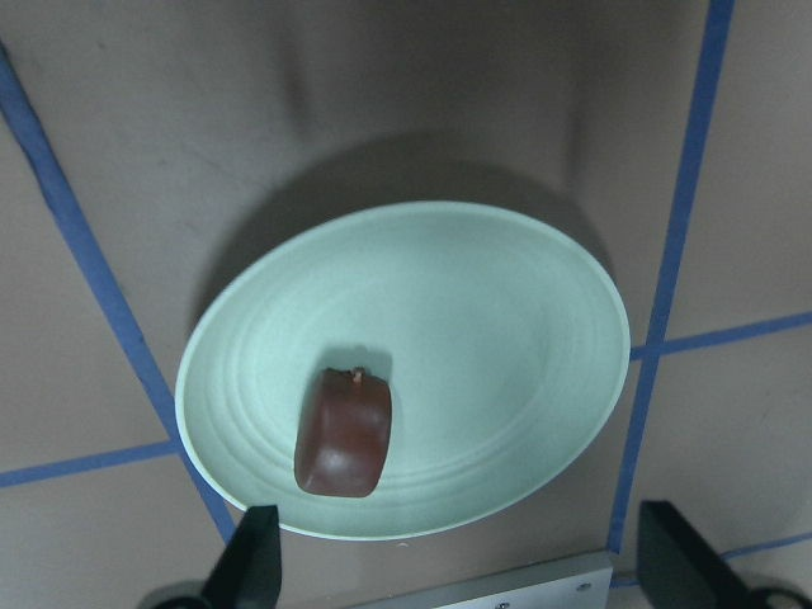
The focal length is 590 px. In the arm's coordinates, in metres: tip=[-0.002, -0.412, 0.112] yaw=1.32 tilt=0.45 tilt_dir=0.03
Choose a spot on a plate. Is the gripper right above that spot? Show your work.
Plate: at (491, 324)
Where the gripper would land: (402, 304)
Offset right in the image ≈ 0.041 m
Offset up in the image ≈ -0.016 m
Image right, in the arm's axes = (cos(yaw), sin(yaw)) = (cos(1.32), sin(1.32)) = (0.248, 0.969)
Image up, in the arm's axes = (-sin(yaw), cos(yaw)) = (-0.969, 0.248)
Move = offset right * image right + offset up * image up = 0.041 * (0.248, 0.969) + (-0.016) * (-0.969, 0.248) = (0.026, 0.036) m
Goal = tip + move = (-0.002, -0.412) + (0.026, 0.036) = (0.024, -0.376) m
Distance to move = sqrt(0.026^2 + 0.036^2) = 0.044 m
Lined up (within 0.02 m)? 0.044 >= 0.02, so no
